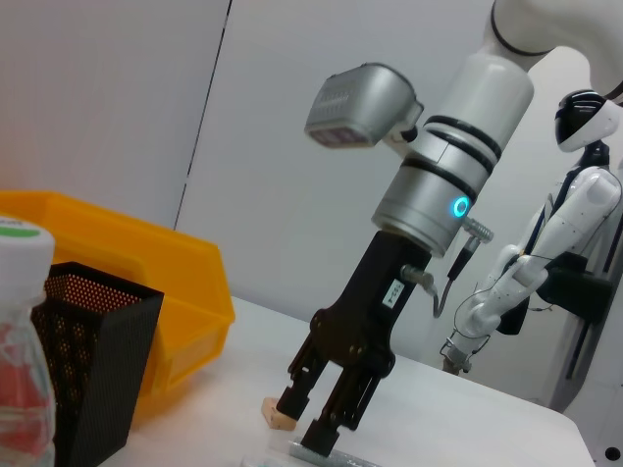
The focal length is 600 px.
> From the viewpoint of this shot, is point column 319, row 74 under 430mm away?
no
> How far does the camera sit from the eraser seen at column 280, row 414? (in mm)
approx. 495mm
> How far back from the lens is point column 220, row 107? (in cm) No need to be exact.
approx. 87cm
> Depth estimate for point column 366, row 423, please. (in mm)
approx. 554mm
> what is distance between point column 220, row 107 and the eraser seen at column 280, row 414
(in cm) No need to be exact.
approx. 51cm
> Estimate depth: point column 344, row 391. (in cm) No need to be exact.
approx. 43cm
